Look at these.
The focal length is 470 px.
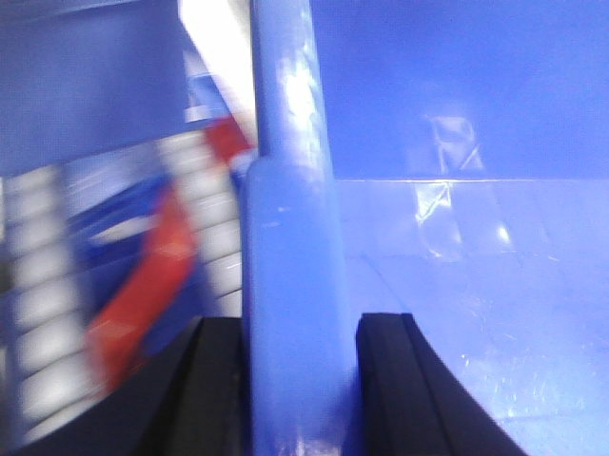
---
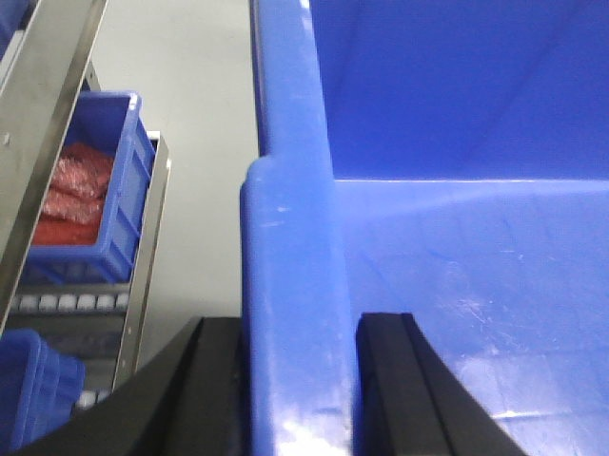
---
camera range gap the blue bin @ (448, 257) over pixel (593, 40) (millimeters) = 56
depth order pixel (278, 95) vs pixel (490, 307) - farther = pixel (490, 307)
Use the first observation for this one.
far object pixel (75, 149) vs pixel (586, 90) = pixel (75, 149)
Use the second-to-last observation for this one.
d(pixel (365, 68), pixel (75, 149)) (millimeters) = 276
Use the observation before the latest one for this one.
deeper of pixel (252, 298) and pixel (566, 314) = pixel (566, 314)
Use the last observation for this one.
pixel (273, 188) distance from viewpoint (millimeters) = 109
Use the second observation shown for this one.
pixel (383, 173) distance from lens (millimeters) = 311
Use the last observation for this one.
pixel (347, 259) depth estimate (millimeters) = 334
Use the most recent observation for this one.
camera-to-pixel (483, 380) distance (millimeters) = 281
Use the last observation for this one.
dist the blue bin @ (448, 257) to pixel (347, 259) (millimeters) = 70
